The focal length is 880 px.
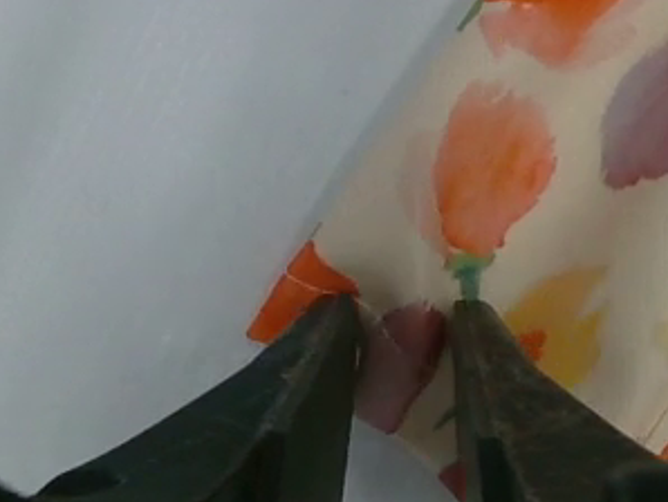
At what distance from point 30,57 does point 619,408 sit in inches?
4.47

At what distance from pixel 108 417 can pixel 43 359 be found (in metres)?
0.01

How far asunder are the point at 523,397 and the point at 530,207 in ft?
0.17

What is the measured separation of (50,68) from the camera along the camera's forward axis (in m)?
0.15

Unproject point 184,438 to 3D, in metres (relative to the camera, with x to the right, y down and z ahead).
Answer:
(-0.014, 0.018, 0.089)

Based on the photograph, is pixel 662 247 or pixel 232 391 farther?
pixel 662 247

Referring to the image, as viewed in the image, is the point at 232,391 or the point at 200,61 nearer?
the point at 232,391

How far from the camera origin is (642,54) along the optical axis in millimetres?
131

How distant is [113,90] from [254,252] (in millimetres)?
35

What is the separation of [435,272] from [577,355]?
28 millimetres

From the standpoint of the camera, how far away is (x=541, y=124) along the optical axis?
137mm

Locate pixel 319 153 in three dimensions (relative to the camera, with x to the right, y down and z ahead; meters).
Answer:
(-0.002, -0.016, 0.145)

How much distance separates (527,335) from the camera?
0.14 m

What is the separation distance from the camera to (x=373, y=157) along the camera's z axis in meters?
0.14

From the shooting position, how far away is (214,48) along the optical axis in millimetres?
143

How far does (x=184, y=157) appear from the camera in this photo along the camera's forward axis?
14.7cm

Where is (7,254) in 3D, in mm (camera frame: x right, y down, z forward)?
(-54, 0, 155)

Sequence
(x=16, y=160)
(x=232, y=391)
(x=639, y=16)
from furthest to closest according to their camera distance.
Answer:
(x=16, y=160)
(x=639, y=16)
(x=232, y=391)

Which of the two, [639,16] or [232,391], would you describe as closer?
[232,391]

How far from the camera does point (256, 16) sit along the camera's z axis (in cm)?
14.1

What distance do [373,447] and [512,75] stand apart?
6.8 cm

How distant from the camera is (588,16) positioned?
0.13m

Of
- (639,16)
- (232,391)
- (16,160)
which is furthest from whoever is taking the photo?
(16,160)
